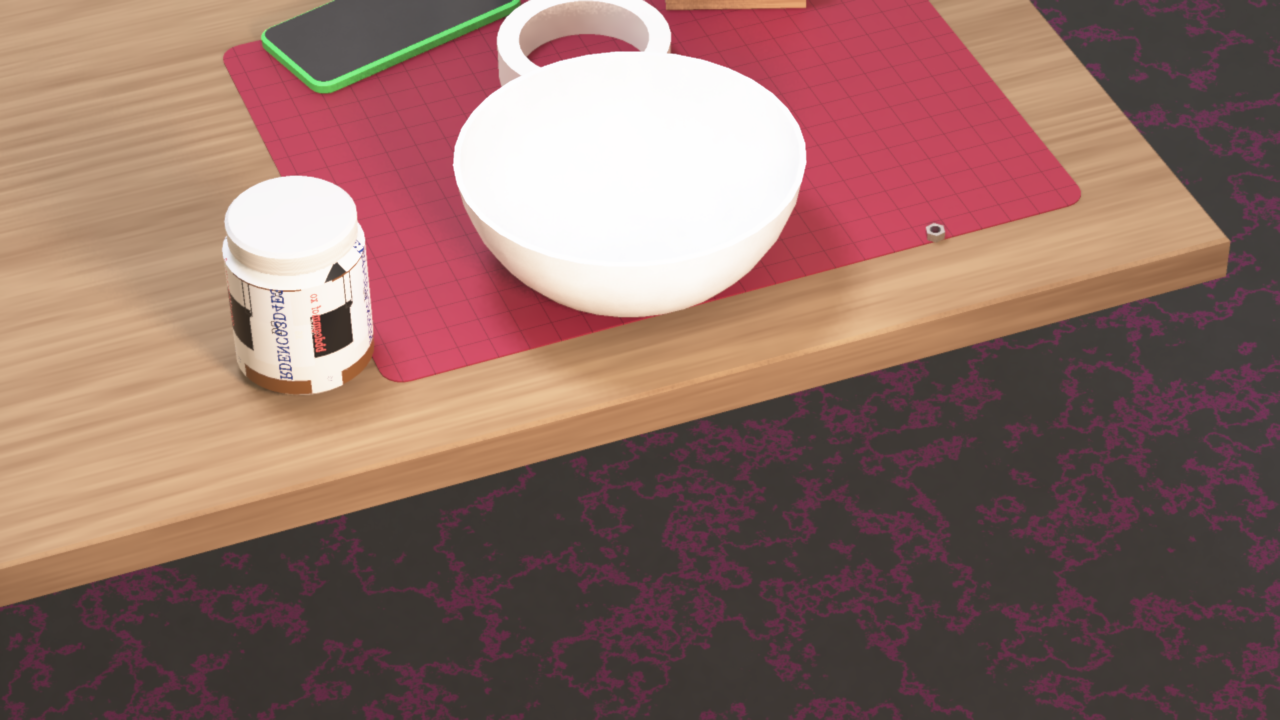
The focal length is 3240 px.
### Find the depth of pixel (x=510, y=23). Give it in metres. Just the number.
1.89

### I want to know how far the bowl @ (x=630, y=179) is from the camera. Give it in metres. Just the number.
1.79

### Depth order question: does pixel (x=295, y=373) come after pixel (x=310, y=533) going away from the camera? Answer yes or no.
no

### What's the distance to the jar @ (x=298, y=285) from the camera position, in metres? Just the number.
1.63

### How far away from the viewer does pixel (x=616, y=223) sit, in metres? Just the number.
1.78

### How far is the jar @ (x=298, y=285) located from the nut @ (x=935, y=232), in metres? Just the number.
0.37

